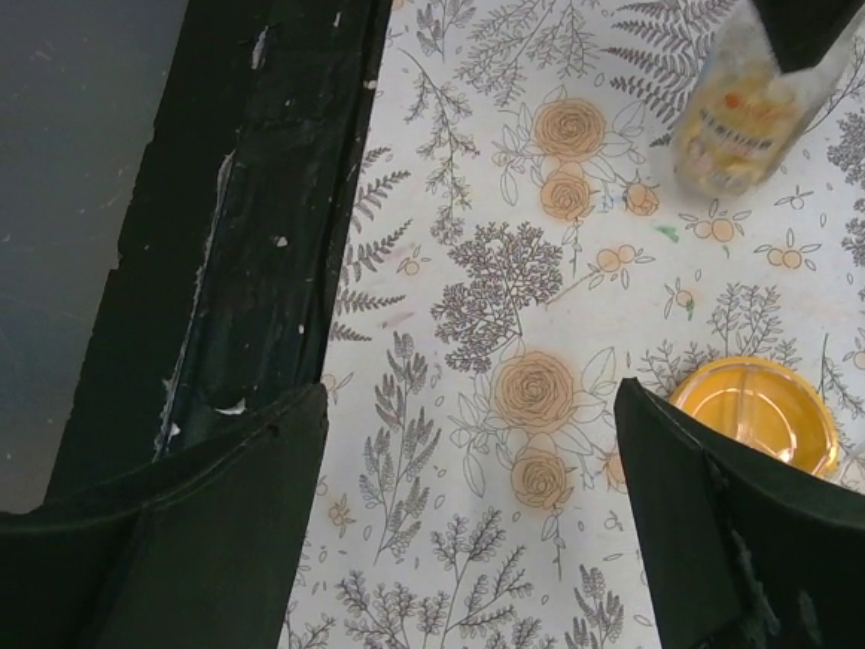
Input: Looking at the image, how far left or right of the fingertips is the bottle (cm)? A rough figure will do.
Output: right: 11cm
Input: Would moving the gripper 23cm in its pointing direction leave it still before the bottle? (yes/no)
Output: no
